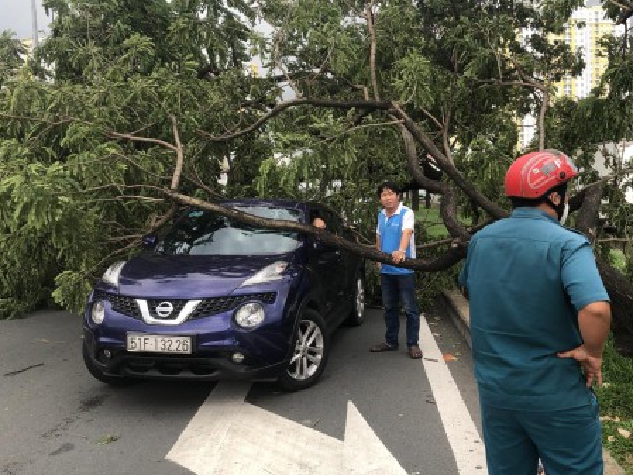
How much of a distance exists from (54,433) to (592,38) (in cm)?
834

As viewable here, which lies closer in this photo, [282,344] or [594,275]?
[594,275]

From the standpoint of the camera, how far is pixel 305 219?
6.07 m

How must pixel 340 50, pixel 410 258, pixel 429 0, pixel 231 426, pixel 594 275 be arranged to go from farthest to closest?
pixel 429 0, pixel 340 50, pixel 410 258, pixel 231 426, pixel 594 275

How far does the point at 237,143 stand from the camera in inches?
319

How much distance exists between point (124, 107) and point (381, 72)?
3.48 m

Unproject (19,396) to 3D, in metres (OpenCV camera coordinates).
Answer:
(-2.51, 1.35, 5.22)

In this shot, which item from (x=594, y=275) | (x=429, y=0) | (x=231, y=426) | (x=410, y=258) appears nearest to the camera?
(x=594, y=275)

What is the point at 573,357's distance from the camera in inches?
82.3

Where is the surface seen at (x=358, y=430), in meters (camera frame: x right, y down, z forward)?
(0.30, 1.37, 4.21)

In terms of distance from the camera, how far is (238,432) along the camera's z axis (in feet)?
14.0

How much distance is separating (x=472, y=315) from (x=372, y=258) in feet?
10.1

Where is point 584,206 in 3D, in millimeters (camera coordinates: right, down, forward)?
(2565, -297, 5574)

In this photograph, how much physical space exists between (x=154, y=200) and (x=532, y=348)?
4.90 meters

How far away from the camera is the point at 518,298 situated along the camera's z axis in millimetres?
2118

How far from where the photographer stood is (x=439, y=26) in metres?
12.8

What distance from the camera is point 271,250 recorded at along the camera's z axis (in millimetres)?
5531

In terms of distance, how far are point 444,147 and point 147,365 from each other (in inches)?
179

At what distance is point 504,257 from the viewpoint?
2150 millimetres

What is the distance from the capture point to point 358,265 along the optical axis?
24.2 ft

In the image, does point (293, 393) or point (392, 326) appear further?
point (392, 326)

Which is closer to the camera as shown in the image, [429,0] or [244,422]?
[244,422]

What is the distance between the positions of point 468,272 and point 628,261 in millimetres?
5049
